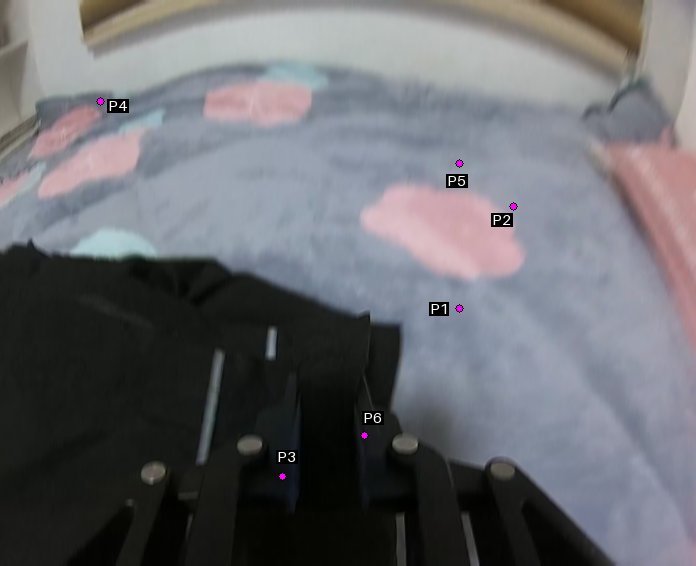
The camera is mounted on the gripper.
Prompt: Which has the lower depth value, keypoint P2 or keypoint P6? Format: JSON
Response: {"answer": "keypoint P6"}

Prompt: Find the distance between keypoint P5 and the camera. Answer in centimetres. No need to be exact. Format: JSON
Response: {"answer_cm": 39}

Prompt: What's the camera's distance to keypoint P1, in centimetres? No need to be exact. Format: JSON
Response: {"answer_cm": 23}

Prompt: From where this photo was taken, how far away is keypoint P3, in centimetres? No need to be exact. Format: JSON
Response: {"answer_cm": 7}

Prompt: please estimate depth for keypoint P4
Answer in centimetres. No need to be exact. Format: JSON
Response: {"answer_cm": 58}

